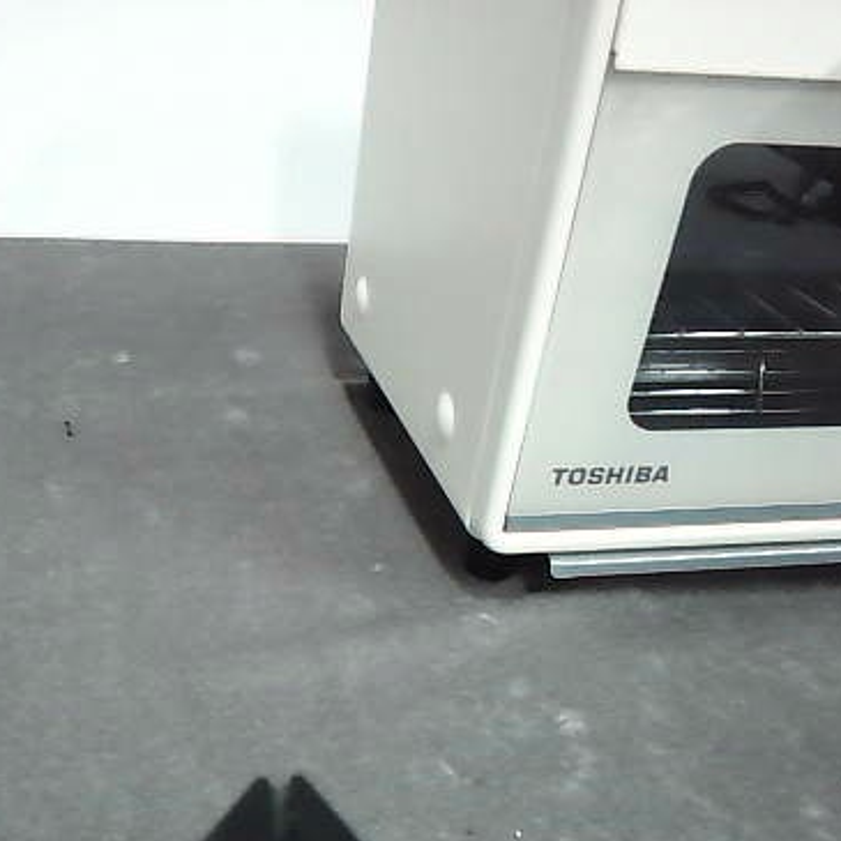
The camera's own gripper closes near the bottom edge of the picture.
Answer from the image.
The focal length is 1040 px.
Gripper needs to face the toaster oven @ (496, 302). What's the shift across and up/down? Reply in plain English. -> Needs 6.5 cm to the right and 3.1 cm up to point at the toaster oven @ (496, 302).
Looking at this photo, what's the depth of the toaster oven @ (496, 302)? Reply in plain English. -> 32.2 cm.
